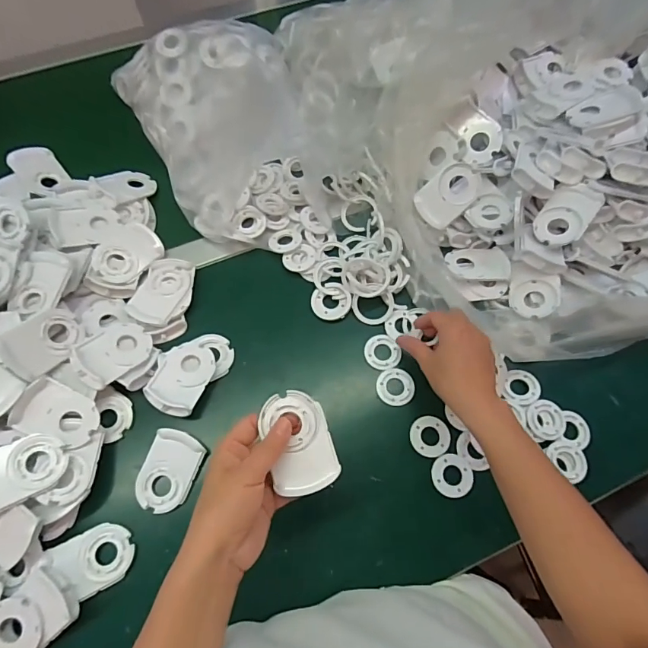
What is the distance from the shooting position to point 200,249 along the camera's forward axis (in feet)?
1.991

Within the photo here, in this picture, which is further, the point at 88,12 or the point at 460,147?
the point at 88,12

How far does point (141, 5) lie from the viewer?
1.061m

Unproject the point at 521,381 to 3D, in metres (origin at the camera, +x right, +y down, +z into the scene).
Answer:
(0.235, 0.068, 0.516)

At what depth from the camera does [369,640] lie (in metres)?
0.294

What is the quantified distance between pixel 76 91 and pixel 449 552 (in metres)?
0.869

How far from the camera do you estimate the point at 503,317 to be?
1.756ft

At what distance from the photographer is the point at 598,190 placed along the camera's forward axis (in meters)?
0.529

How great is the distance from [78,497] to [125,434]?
77 mm

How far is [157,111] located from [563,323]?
60.0cm

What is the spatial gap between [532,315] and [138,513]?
503 mm

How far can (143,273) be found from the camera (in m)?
0.555

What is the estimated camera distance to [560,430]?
1.619 ft

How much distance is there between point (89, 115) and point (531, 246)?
0.735 meters

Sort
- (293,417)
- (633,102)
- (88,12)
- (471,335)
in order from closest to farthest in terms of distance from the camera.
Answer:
(293,417), (471,335), (633,102), (88,12)

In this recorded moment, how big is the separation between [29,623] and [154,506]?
0.136m

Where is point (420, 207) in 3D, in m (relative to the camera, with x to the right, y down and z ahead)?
(0.122, -0.147, 0.548)

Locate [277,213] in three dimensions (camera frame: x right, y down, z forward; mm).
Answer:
(-63, -152, 597)

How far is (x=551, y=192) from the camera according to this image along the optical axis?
1.788 ft

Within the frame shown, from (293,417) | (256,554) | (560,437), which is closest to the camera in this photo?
(256,554)

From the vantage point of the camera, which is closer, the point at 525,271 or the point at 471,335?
the point at 471,335

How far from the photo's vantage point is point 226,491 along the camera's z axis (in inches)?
12.61

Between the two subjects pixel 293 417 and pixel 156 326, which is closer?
pixel 293 417
